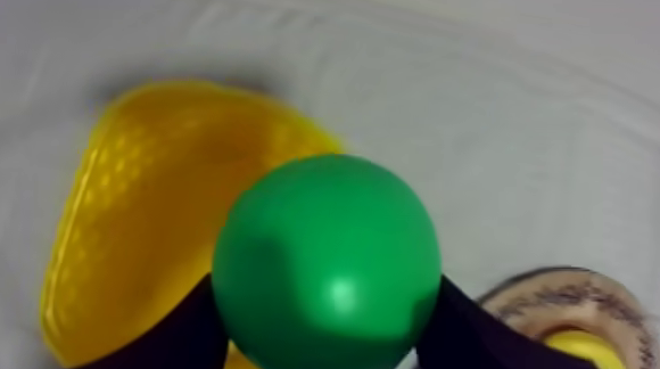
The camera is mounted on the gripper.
The depth at the spot at pixel (445,92) is 413 mm.
The photo places the spot at pixel (371,126) at a depth of 402 mm.
The depth at the spot at pixel (85,104) is 383 mm.
Out of the spot at pixel (588,226) and the spot at pixel (85,276), closest to the camera is the spot at pixel (85,276).
